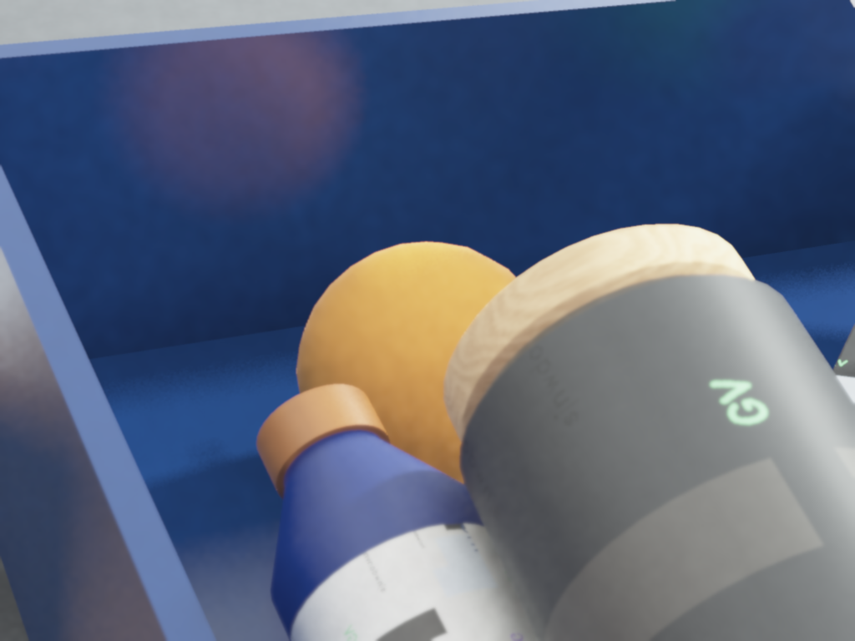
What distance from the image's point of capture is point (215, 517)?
0.542m

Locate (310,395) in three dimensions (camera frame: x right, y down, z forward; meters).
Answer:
(-0.028, 0.018, 0.419)

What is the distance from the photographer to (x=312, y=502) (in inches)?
15.56

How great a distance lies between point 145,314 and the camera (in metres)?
0.601

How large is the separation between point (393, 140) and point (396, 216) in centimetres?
3.1

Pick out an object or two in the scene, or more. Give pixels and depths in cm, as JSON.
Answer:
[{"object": "bottle", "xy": [376, 534], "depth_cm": 38.1}]

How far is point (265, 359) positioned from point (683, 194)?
0.582 ft

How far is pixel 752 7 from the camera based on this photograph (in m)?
0.635

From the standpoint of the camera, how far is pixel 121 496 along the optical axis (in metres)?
0.368

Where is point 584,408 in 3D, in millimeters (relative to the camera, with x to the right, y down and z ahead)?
(31, 17, 341)

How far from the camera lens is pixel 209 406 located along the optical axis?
58.8cm

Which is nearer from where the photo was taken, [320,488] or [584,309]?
[584,309]

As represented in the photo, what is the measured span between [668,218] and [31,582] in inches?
12.04

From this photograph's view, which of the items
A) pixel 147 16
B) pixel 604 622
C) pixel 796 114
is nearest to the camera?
pixel 604 622

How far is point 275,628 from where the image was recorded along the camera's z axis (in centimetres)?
50.5

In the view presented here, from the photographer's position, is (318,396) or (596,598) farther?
(318,396)

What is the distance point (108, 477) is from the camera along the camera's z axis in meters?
0.372

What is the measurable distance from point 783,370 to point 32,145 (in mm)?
289
